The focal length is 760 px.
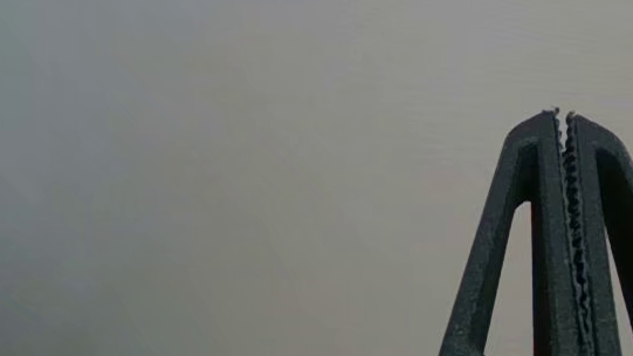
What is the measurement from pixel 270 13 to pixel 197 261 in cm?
24.6

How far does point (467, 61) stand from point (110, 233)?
0.334 metres

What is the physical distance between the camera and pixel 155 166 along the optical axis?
62.1cm

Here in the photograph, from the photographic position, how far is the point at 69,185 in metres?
0.645

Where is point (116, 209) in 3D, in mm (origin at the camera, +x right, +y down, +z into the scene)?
(-156, 25, 654)

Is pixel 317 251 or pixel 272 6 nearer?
pixel 272 6

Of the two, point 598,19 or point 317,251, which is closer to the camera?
point 598,19

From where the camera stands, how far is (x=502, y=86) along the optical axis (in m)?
0.527

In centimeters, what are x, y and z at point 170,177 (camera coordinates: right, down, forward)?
(-11.0, 0.0, 62.5)

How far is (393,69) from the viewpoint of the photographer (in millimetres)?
535

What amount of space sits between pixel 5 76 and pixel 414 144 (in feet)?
0.964

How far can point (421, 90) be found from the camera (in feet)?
1.775

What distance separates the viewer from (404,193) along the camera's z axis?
0.599 meters

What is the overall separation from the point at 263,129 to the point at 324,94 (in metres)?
0.057

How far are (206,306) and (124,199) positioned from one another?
126 mm

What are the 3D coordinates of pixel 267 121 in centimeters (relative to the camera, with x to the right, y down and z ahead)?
(-3.4, -4.2, 57.8)

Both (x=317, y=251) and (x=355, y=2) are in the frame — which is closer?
(x=355, y=2)

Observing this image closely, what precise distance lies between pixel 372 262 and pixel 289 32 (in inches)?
8.56

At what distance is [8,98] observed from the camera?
60.4 centimetres

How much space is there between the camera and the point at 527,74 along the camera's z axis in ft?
1.701

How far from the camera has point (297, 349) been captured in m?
0.726
